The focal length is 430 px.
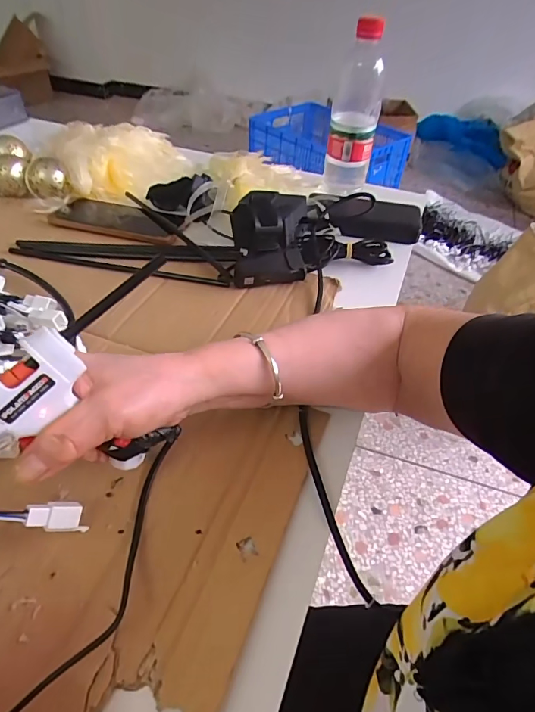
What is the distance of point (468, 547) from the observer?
0.256m

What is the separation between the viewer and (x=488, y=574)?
0.225m

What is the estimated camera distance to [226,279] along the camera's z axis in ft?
1.546

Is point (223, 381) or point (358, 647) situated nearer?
point (223, 381)

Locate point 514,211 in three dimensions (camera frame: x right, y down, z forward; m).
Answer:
(1.419, -0.830, 2.441)

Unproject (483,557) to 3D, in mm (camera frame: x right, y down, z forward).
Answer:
(120, 112, 236)

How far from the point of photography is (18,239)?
527mm

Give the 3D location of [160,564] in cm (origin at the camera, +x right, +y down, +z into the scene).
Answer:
(-6.8, 13.3, 26.9)

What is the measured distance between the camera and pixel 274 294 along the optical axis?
1.539 feet

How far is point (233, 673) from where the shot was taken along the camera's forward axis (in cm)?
22.9

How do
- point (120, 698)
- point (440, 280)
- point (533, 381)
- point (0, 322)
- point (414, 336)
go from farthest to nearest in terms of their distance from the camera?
point (440, 280) → point (0, 322) → point (414, 336) → point (533, 381) → point (120, 698)

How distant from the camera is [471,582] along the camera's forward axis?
0.232 metres

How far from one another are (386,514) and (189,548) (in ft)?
3.169

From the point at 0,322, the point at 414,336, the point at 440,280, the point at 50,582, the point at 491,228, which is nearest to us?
the point at 50,582

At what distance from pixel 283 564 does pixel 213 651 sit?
6.2cm

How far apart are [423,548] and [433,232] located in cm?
168.4

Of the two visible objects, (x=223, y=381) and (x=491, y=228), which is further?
(x=491, y=228)

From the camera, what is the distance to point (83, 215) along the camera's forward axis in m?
0.628

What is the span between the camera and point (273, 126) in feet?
7.319

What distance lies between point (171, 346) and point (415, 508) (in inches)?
38.14

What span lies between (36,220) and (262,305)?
33.5 centimetres

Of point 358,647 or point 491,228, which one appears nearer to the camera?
point 358,647

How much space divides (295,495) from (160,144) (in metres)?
0.641
